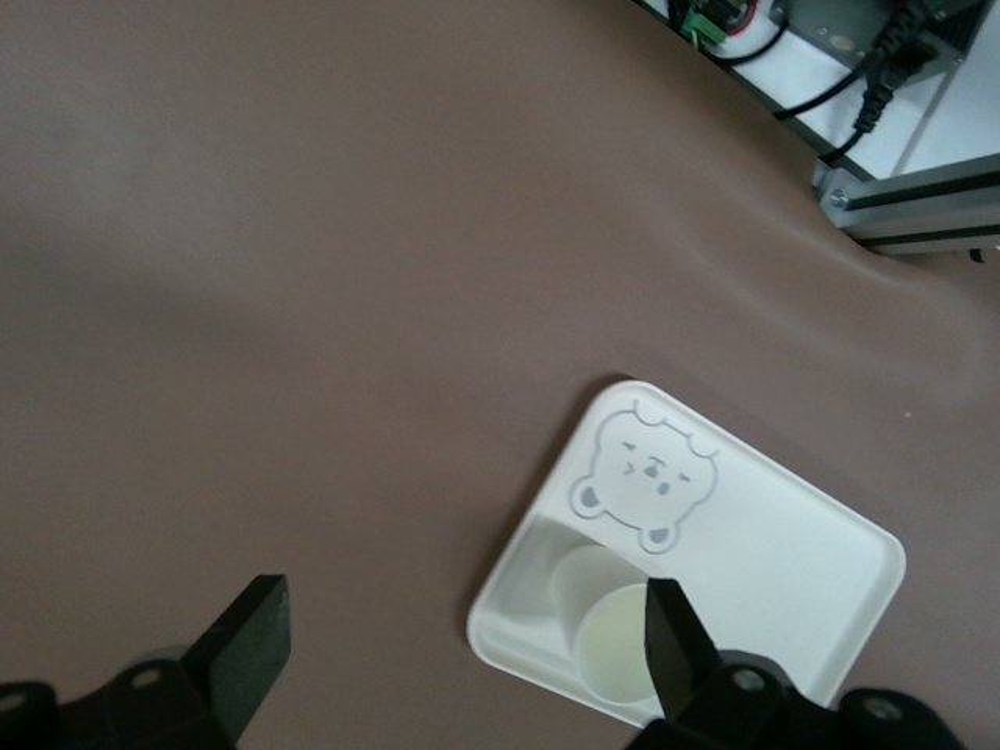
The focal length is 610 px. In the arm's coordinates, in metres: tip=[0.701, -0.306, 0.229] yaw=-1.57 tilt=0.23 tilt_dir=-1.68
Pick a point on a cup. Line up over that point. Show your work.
Cup: pixel (599, 592)
Going straight down, the gripper lands at: (405, 440)
Error right in the picture ≈ 0.103 m
Error up in the picture ≈ -0.082 m
Picture right, in the arm's axes = (cos(yaw), sin(yaw)) = (cos(-1.57), sin(-1.57)) = (0.001, -1.000)
Picture up, in the arm's axes = (-sin(yaw), cos(yaw)) = (1.000, 0.001)
Move = error right × picture right + error up × picture up = 0.103 × (0.001, -1.000) + (-0.082) × (1.000, 0.001) = (-0.082, -0.103) m
New position = tip + move = (0.701, -0.306) + (-0.082, -0.103) = (0.619, -0.409) m
Distance to move = √((-0.082)² + (-0.103)²) = 0.132 m
Lined up before the move (within 0.02 m)? 0.132 ≥ 0.02, so no
